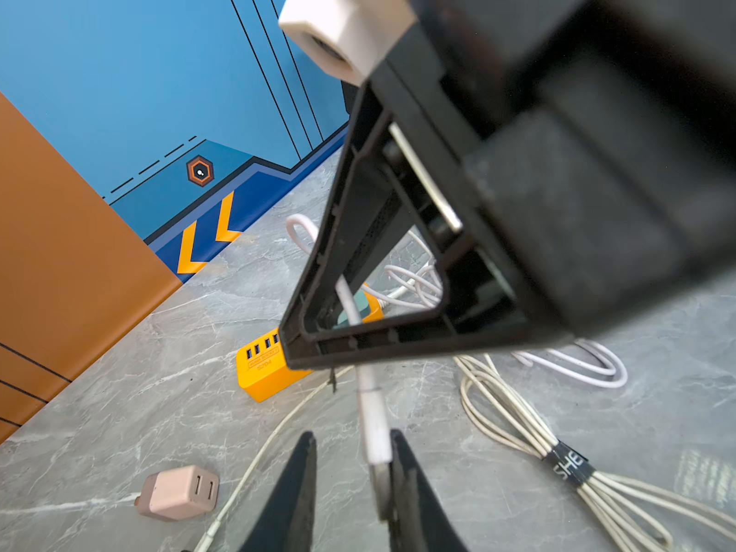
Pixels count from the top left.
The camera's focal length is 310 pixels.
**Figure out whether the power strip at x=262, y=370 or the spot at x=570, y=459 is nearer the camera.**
the spot at x=570, y=459

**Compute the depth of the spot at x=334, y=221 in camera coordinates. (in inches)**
3.4 inches

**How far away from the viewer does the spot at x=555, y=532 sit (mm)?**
203 millimetres

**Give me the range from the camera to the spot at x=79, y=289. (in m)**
0.423 metres

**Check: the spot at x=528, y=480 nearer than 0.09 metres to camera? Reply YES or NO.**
NO

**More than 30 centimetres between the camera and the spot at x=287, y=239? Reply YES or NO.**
YES

